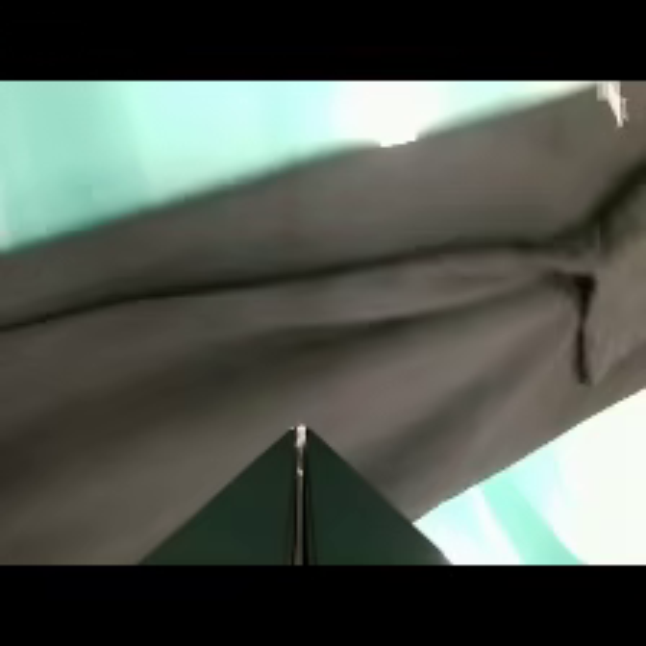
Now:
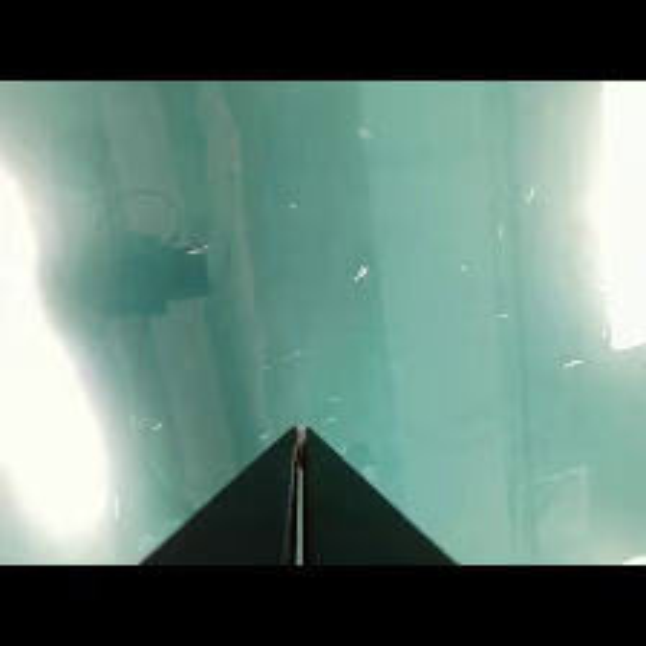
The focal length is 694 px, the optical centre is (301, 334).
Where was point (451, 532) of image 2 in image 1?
out of view
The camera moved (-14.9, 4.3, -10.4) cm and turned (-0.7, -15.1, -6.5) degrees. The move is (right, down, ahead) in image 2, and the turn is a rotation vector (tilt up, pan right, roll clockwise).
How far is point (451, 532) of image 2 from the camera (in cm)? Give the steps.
Match in image 1: out of view, so can't triangulate
Depth by eye: about 37.4 cm
